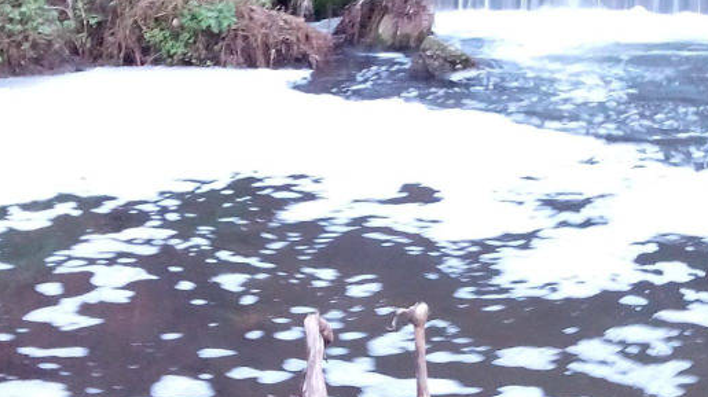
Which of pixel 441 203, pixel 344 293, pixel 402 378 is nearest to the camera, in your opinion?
pixel 402 378

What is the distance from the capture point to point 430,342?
4.26 meters

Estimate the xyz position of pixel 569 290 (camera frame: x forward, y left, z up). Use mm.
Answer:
(4717, -784, -335)

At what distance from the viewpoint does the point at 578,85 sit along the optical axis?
902 cm

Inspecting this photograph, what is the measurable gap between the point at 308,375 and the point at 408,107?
6893 mm

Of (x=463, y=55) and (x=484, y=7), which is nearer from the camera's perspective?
(x=463, y=55)

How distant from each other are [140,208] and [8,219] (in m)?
0.57

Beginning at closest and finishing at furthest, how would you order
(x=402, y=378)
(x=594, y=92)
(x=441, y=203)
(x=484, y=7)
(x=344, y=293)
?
(x=402, y=378)
(x=344, y=293)
(x=441, y=203)
(x=594, y=92)
(x=484, y=7)

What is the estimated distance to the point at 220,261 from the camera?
5071mm

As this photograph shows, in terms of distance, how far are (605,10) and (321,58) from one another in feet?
13.5

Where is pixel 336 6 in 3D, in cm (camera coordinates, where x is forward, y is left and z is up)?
(1265, 17, 187)

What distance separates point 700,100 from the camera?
8.38 metres

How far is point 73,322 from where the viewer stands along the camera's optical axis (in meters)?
4.41

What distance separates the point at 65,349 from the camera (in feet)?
13.7

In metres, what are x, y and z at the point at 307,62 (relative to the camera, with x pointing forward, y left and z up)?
(10.07, 0.36, 1.05)

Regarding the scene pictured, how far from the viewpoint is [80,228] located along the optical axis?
5.50 meters

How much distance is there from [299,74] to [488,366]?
229 inches

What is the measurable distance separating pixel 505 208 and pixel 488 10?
778 centimetres

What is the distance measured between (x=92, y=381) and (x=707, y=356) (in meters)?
1.90

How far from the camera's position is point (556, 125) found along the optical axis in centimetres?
763

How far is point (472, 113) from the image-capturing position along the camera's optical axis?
8066 mm

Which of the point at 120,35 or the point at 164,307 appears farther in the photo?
the point at 120,35

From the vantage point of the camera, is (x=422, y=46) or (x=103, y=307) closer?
(x=103, y=307)
